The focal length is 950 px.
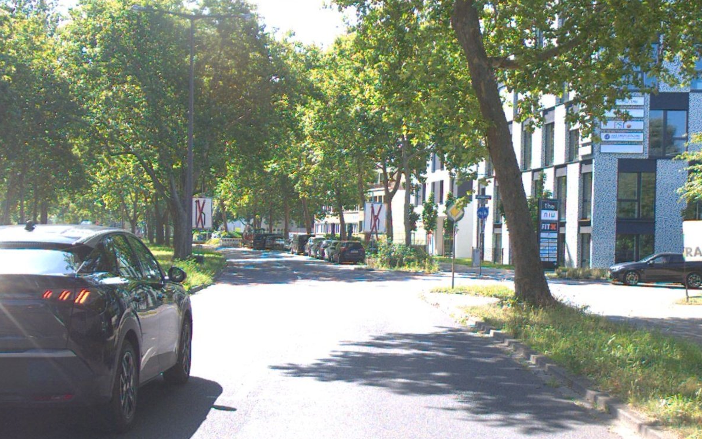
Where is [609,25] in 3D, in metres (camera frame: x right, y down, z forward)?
(5.89, -4.21, 21.48)

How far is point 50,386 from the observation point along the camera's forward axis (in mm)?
6414

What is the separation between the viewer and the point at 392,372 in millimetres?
11500

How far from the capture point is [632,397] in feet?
29.0

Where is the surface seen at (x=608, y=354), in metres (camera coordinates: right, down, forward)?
(3.26, 1.63, 11.85)

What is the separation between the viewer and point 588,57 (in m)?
24.3

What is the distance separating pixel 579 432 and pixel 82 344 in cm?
411

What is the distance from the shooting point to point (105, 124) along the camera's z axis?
170 feet

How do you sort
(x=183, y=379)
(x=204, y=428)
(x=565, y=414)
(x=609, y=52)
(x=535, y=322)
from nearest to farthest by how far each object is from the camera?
1. (x=204, y=428)
2. (x=565, y=414)
3. (x=183, y=379)
4. (x=535, y=322)
5. (x=609, y=52)

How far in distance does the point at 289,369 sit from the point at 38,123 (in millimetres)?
41684

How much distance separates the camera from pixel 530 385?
10498mm

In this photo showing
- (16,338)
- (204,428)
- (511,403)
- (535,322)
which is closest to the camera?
(16,338)

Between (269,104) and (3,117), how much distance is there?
42.1ft

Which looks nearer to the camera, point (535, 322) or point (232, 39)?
point (535, 322)

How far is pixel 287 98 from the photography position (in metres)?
51.8

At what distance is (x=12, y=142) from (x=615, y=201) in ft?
115

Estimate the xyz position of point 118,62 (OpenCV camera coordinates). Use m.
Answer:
(-12.23, -7.87, 50.84)

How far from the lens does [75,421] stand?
6.52m

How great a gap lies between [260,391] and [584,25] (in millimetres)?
14044

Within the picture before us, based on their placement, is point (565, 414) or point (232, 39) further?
point (232, 39)

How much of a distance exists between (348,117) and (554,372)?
52488 mm

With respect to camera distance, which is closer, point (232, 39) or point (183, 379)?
point (183, 379)

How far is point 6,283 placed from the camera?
619 cm
